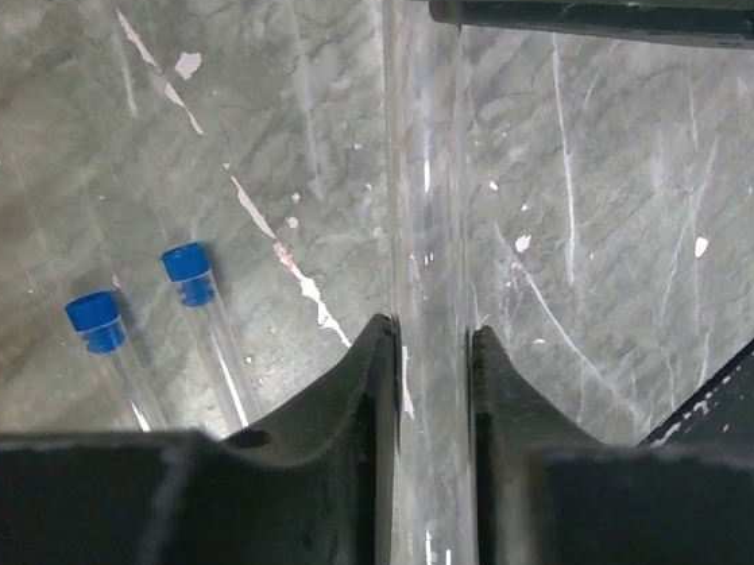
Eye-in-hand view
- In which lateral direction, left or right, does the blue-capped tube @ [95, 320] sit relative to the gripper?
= left
